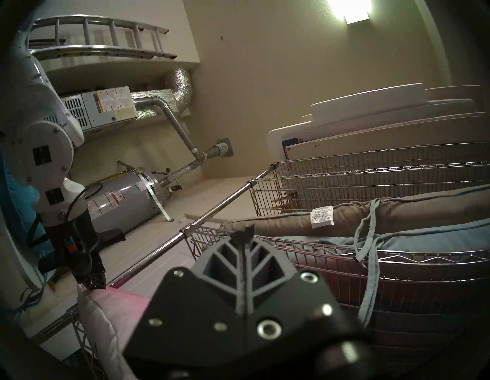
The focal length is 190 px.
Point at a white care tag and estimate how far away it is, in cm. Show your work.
Location: (322, 215)
Edge pixels: (310, 218), (333, 214)
Size in pixels = sqrt((333 - 310)**2 + (218 - 214)**2) = 23 px
True size ~ 5.2 cm
Depth = focal length * true size / size in pixels = 190 * 5.2 / 23 = 43.0 cm
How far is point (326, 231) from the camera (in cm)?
43.1
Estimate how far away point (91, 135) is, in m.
1.738
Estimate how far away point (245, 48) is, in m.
2.062
